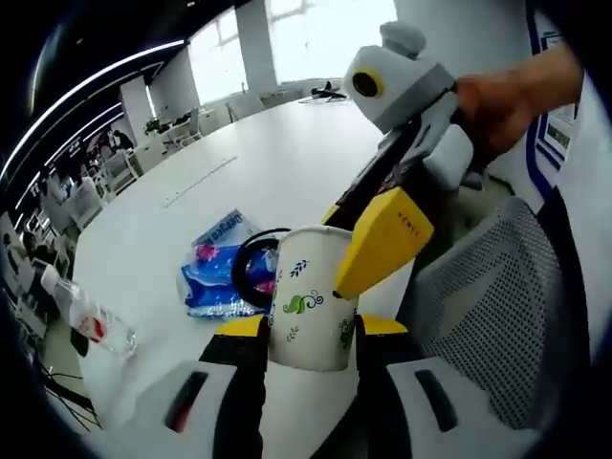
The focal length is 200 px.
> Set the gripper width for the white paper cup at (308, 311): how wide is it?
A: 1.0 centimeters
B: 2.2 centimeters
C: 4.7 centimeters
C
> The white table at (249, 163) — depth?
A: 85.7 centimeters
B: 53.7 centimeters
C: 33.7 centimeters
B
> depth from camera for the white paper cup at (308, 311)
A: 9.4 centimeters
B: 18.4 centimeters
C: 35.9 centimeters
A
> In three-dimensional space, how far apart are the blue packet at (212, 277) and the white table at (249, 163)?
A: 39.8 centimeters
B: 82.8 centimeters
A
